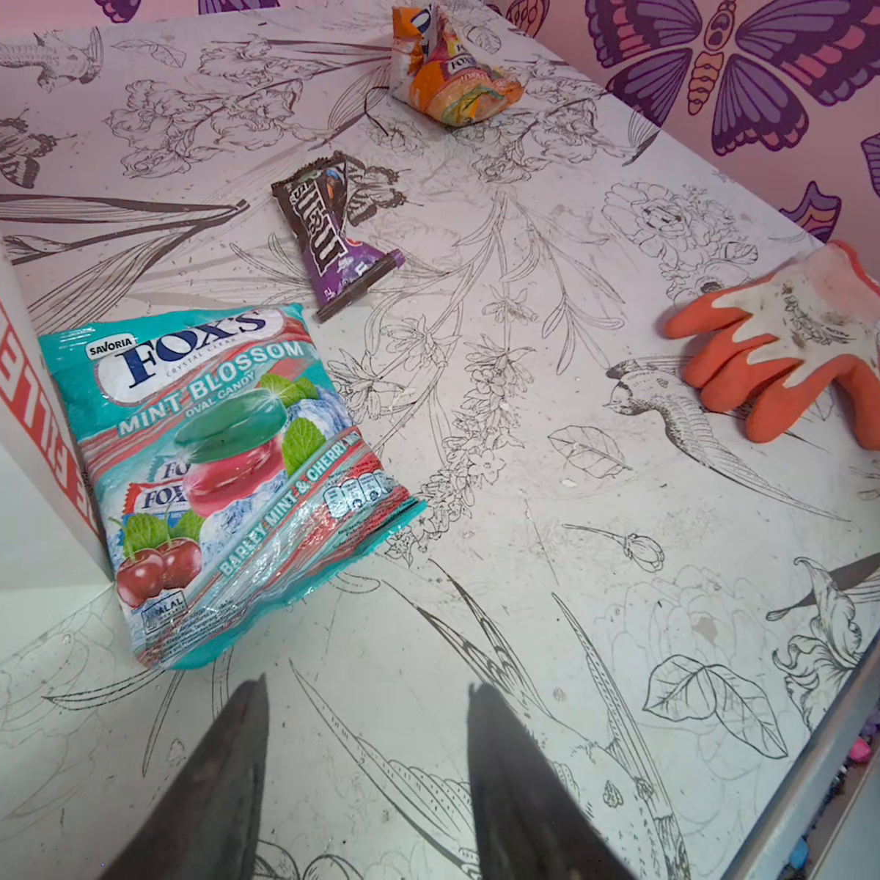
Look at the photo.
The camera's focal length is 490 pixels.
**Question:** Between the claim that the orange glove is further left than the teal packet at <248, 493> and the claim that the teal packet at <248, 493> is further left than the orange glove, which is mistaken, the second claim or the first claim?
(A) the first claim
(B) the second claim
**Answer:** (A)

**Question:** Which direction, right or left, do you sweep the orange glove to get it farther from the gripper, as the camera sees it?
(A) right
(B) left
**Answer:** (A)

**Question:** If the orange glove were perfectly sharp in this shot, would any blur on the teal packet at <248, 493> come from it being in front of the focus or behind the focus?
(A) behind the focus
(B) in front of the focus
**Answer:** (B)

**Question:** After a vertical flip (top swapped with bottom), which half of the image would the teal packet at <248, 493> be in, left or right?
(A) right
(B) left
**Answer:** (B)

